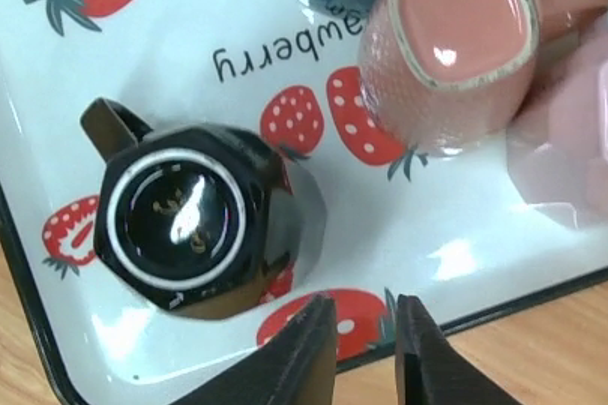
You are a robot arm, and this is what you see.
Operator: Would the black mug be cut away before the middle if you cropped the photo bit by bit from its right side?
Robot: no
Operator: Suppose the black mug gets flicked horizontally so it crosses the whole picture before leaving. Does it go right or left?
Robot: right
